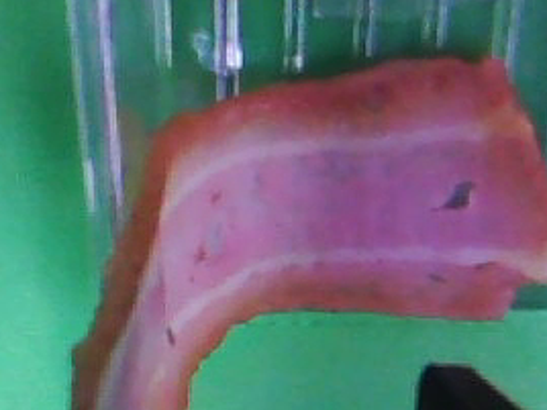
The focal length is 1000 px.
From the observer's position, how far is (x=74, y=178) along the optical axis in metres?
0.172

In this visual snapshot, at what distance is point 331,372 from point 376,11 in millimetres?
71

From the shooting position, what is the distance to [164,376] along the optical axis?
15.1cm

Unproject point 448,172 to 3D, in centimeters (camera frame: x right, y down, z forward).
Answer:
(2.9, -0.5, 17.0)

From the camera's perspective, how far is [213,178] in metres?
0.160

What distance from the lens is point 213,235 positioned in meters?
0.163

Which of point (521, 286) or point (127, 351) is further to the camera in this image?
point (521, 286)

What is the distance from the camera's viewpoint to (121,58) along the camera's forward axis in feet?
0.531

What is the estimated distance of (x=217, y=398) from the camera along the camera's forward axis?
0.641 ft

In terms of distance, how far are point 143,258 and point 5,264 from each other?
6.7 centimetres

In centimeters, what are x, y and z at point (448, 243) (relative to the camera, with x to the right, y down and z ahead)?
(3.0, 0.7, 17.6)

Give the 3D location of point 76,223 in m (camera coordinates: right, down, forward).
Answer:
(-0.035, 0.003, 0.176)

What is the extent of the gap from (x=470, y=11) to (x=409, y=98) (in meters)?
0.016

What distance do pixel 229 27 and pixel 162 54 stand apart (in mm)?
12

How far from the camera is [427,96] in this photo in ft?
0.538

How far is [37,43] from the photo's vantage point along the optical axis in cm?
16.1

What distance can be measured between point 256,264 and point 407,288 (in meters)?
0.028

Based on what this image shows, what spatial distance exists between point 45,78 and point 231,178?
35 millimetres

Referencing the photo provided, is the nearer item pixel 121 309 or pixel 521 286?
pixel 121 309

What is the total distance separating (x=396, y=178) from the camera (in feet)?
0.558
